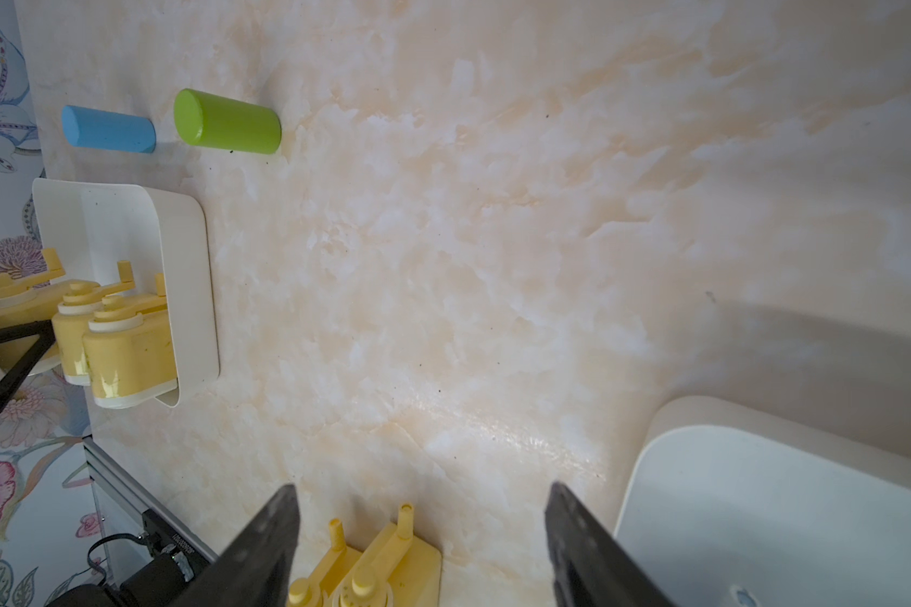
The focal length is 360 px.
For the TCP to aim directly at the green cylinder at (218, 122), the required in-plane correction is 12.5cm left and 8.1cm up.
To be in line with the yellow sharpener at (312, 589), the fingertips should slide 7.7cm left.
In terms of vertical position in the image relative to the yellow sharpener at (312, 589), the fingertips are further up.
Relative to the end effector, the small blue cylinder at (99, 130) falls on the left.
